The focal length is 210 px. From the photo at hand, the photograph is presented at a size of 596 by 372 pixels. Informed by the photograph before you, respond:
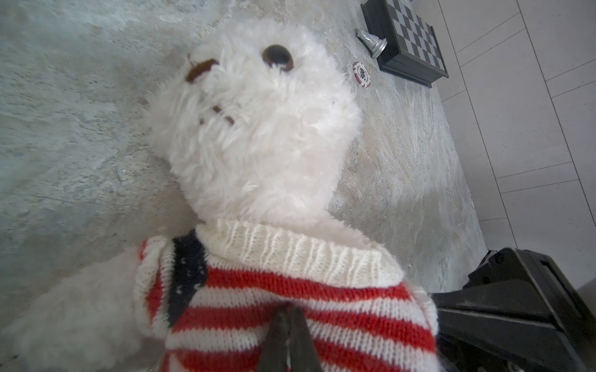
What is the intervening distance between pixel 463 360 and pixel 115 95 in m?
0.286

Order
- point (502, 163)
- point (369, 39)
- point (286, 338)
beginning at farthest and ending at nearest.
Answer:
1. point (502, 163)
2. point (369, 39)
3. point (286, 338)

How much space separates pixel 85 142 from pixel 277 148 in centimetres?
12.2

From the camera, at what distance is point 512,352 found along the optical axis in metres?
0.108

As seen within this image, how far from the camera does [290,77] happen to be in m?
0.100

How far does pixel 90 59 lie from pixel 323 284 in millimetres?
192

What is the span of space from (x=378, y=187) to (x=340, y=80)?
8.44 inches

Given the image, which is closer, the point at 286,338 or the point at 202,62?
the point at 286,338

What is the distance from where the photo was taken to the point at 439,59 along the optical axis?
0.481 metres

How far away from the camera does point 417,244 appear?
33.2 cm

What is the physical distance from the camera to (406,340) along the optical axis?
7.9 cm

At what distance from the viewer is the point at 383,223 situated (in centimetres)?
29.0

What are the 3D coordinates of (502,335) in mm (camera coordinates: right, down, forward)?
(116, 69, 112)

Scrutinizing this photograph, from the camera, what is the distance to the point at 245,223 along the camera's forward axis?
9.2 cm

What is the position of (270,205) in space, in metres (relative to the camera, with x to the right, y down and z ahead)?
(-0.008, 0.003, 0.096)

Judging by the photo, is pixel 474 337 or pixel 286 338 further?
pixel 474 337

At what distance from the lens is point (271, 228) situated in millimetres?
92

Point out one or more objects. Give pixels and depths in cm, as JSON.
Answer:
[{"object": "folded chessboard box", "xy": [410, 41], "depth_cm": 39.3}, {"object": "poker chip", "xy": [361, 74], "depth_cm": 33.2}, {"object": "sweater", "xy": [322, 290], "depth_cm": 8.6}]
